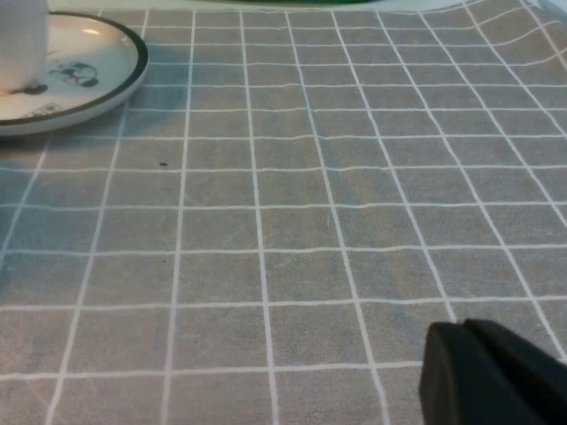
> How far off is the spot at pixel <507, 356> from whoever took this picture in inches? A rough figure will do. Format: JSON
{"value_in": 4}
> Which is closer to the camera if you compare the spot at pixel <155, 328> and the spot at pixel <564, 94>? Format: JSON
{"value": "spot at pixel <155, 328>"}
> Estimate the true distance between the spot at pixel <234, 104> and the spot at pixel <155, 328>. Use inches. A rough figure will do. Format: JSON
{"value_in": 9}
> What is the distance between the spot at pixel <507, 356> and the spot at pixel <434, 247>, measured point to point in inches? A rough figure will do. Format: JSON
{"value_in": 9}
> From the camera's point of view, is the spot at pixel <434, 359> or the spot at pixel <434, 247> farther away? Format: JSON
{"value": "spot at pixel <434, 247>"}
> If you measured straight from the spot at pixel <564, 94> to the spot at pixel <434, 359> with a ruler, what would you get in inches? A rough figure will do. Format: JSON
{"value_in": 17}
